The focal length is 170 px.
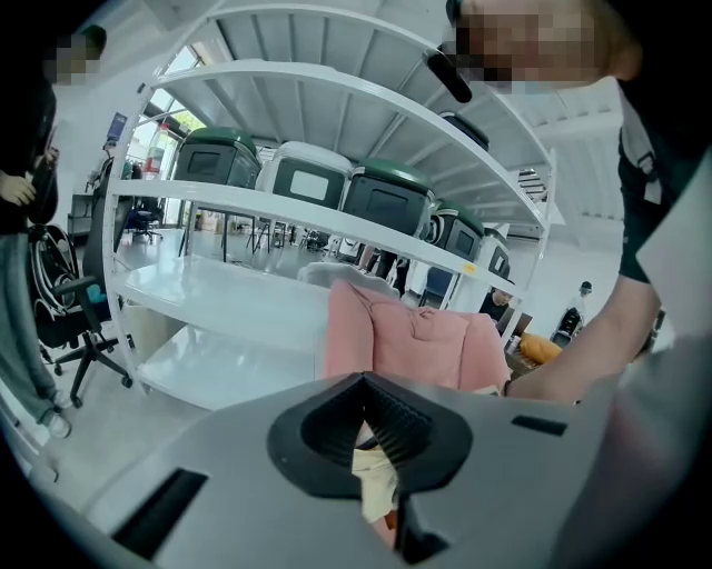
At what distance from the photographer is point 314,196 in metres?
0.526

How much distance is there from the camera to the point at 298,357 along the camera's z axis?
0.550 metres

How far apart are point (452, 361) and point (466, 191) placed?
2.824 feet

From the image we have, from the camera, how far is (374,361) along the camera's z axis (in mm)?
396

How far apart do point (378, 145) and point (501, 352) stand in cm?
96.4

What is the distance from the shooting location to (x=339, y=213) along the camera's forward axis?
0.401 m

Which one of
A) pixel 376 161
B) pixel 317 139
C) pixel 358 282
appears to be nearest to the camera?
pixel 376 161

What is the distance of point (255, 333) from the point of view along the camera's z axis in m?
0.565

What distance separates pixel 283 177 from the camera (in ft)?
1.524

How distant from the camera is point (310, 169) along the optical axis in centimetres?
48.6

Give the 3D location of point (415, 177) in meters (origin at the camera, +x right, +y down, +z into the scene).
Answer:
(0.191, -0.352, 0.475)

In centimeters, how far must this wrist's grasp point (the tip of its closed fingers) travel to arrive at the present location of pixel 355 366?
22.7

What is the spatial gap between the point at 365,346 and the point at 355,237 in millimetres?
279

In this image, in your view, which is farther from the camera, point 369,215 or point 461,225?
point 461,225

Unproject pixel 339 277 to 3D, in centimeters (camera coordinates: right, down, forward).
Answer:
(-11.4, -5.1, 110.9)

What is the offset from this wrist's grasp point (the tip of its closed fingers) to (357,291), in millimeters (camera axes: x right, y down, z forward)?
(-6, -36, 310)

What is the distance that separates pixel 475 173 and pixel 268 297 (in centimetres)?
112.1

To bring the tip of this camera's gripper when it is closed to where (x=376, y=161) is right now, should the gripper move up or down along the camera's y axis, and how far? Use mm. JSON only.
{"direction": "up", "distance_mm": 460}

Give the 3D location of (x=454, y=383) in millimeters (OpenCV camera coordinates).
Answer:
(327, 334, 469)

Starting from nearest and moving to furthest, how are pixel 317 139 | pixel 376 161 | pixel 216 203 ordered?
pixel 216 203 → pixel 376 161 → pixel 317 139

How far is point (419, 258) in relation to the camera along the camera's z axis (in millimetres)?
500

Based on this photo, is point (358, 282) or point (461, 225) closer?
point (461, 225)

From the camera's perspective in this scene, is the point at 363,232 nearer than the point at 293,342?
Yes

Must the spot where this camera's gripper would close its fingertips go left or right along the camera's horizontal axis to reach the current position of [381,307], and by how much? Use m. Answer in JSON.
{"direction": "right", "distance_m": 0.056}

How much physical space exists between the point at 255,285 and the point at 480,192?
1.297 meters

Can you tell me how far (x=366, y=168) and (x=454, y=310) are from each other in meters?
1.232

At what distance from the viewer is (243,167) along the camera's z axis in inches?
17.35
